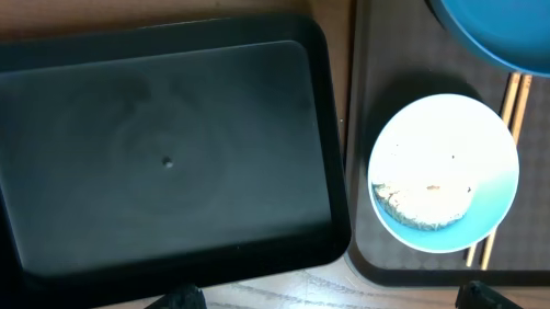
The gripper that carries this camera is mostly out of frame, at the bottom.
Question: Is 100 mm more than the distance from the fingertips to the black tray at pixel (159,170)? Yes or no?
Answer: no

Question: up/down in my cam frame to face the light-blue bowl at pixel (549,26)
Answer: up

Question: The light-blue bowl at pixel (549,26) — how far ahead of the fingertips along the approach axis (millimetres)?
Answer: 258 mm

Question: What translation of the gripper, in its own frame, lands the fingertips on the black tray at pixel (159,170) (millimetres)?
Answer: left 137 mm / down 50 mm / forward 189 mm

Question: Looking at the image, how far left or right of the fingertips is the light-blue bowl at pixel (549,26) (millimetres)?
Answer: right 190 mm

